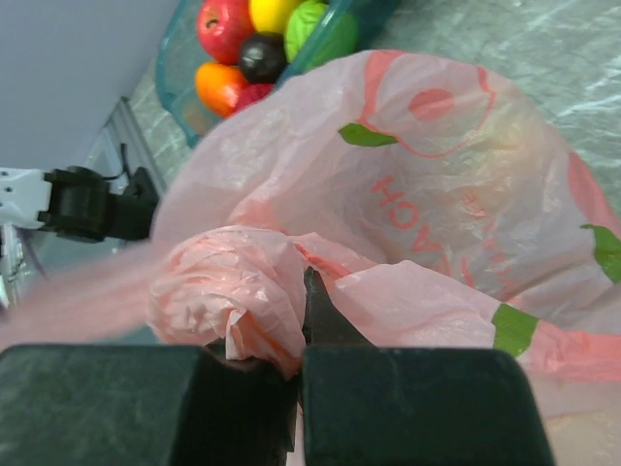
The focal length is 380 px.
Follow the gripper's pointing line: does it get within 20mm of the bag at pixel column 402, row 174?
No
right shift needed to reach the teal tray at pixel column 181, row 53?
No
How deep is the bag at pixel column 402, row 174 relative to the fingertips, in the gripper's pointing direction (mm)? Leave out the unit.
73
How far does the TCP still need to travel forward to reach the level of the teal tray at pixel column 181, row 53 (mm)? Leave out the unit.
395
